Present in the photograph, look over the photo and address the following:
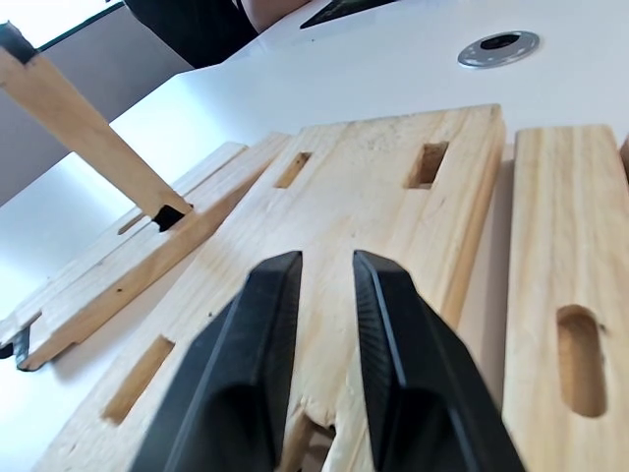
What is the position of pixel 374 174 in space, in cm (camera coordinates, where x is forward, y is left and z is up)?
(15.5, -2.9, 4.0)

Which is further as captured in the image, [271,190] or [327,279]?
[271,190]

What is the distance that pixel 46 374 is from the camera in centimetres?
19.5

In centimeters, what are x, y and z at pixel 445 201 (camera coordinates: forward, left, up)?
(12.6, -5.3, 2.1)

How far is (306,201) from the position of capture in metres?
0.16

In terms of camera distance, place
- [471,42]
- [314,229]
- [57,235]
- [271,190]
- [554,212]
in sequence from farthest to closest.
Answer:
[57,235]
[471,42]
[271,190]
[314,229]
[554,212]

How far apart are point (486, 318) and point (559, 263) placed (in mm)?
30

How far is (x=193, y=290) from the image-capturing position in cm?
15.0

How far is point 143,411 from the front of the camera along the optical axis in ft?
0.38

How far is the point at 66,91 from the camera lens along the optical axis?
0.15 meters

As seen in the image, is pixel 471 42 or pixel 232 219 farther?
pixel 471 42

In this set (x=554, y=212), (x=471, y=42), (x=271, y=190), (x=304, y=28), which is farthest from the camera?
(x=304, y=28)

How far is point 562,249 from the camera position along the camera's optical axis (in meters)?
0.10

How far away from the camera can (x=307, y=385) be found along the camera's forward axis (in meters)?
0.10

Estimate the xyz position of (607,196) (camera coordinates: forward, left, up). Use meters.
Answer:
(0.105, -0.102, 0.019)

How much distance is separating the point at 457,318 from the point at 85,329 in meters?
0.23

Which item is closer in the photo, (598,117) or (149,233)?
(598,117)

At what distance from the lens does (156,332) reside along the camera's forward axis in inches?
5.53

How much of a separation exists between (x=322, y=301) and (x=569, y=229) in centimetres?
9.0

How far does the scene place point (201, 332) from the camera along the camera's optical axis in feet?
0.22

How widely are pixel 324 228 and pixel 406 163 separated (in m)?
0.05

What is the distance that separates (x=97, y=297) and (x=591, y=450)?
0.25 metres

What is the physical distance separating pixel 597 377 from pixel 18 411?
0.946 ft
